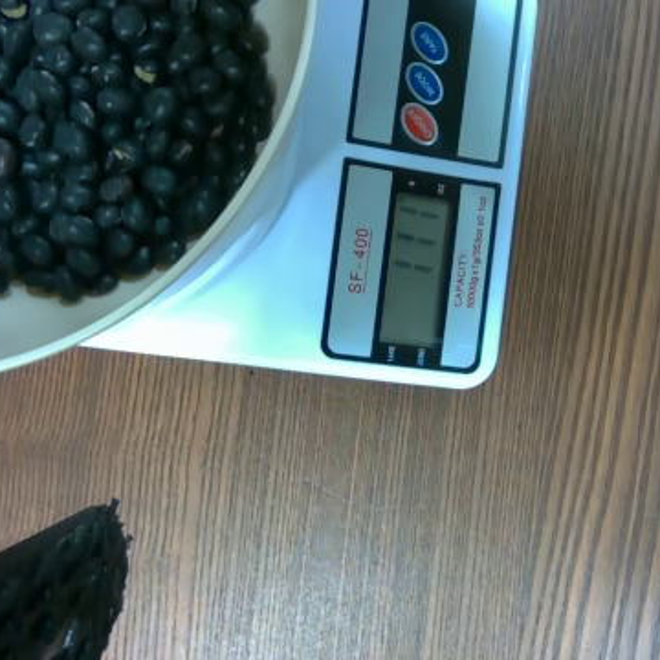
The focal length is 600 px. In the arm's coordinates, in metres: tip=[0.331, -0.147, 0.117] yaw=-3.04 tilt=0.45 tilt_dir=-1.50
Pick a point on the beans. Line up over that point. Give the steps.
Beans: at (50, 147)
Spot straight below the gripper: (408, 421)
Offset right in the image ≈ -0.101 m
Offset up in the image ≈ 0.084 m
Image right, in the arm's axes = (cos(yaw), sin(yaw)) = (cos(-3.04), sin(-3.04)) = (-0.995, -0.101)
Image up, in the arm's axes = (-sin(yaw), cos(yaw)) = (0.101, -0.995)
Move = offset right × image right + offset up × image up = -0.101 × (-0.995, -0.101) + 0.084 × (0.101, -0.995) = (0.109, -0.073) m
Target = tip + move = (0.331, -0.147) + (0.109, -0.073) = (0.440, -0.220) m
Distance to move = √(0.109² + (-0.073)²) = 0.131 m
Already lined up (within 0.02 m)? 0.131 ≥ 0.02, so no
